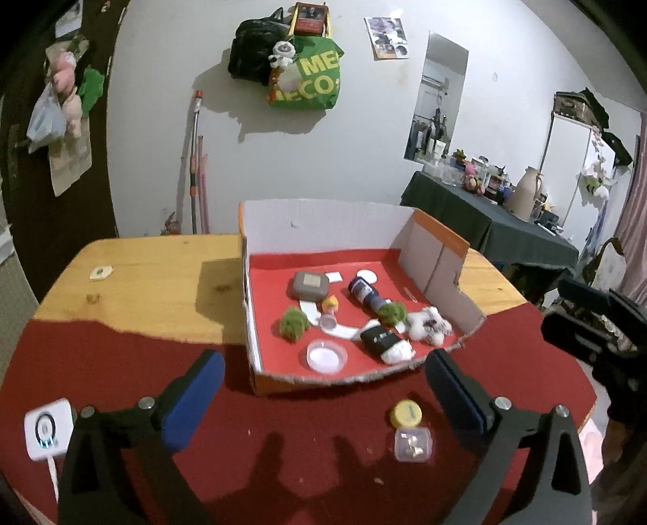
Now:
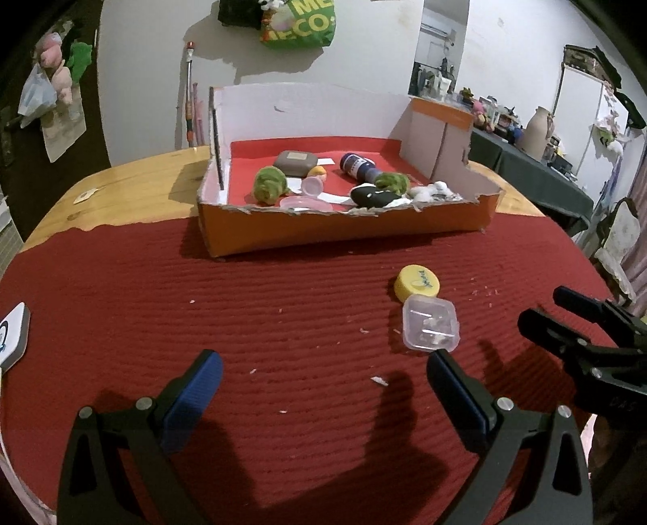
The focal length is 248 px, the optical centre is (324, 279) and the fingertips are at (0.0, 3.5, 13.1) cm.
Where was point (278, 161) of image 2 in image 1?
[295, 286]
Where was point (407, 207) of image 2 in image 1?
[405, 368]
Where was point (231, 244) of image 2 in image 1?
[273, 391]
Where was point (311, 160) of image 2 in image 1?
[325, 286]
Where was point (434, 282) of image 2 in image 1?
[418, 414]
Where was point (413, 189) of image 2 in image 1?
[409, 316]
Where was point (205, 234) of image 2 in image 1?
[253, 385]
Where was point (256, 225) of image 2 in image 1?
[296, 386]
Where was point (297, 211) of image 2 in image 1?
[328, 380]
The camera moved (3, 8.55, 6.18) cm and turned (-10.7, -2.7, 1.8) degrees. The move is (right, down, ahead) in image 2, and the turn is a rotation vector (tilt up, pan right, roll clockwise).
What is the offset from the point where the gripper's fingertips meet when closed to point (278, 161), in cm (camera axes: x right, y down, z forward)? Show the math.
Same point in image 1: (295, 286)
Lens distortion: too large to triangulate
Depth by eye ≈ 25.7 cm
Right of the camera ≈ -5.2 cm
Down from the camera ≈ -13.5 cm
From the fingertips = (right, down, depth) - fingertips = (-5.2, -13.5, 25.7) - (0.0, 3.5, 13.1) = (-5.2, -17.0, 12.6) cm
Would closing now pinch that exact spot? no
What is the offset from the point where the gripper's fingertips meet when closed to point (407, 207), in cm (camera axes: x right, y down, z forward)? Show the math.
Same point in image 1: (405, 368)
Lens distortion: too large to triangulate
Depth by eye ≈ 15.1 cm
Right of the camera ≈ 5.5 cm
Down from the camera ≈ -4.7 cm
From the fingertips = (right, down, depth) - fingertips = (5.5, -4.7, 15.1) - (0.0, 3.5, 13.1) = (5.5, -8.2, 2.0) cm
Would closing now pinch that exact spot? no
